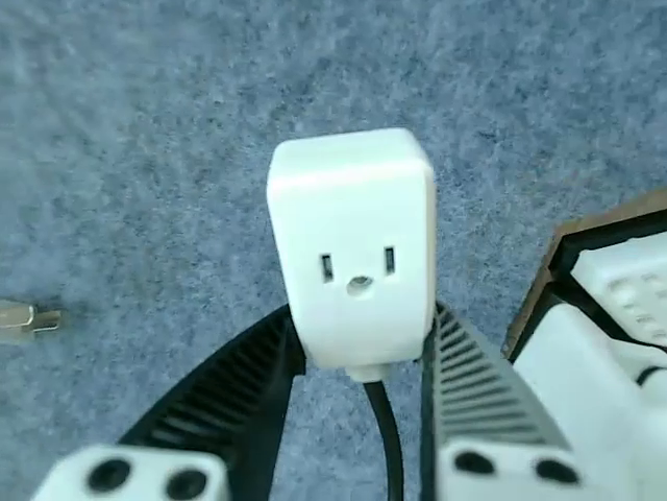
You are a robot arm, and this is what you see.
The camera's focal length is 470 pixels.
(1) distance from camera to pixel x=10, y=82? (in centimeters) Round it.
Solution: 15
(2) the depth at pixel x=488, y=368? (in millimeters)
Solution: 100
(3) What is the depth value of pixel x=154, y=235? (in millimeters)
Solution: 164
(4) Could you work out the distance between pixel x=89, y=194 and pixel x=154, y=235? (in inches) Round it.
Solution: 1
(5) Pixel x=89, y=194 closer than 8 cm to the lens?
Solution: no
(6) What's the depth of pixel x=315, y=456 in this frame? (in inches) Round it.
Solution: 8
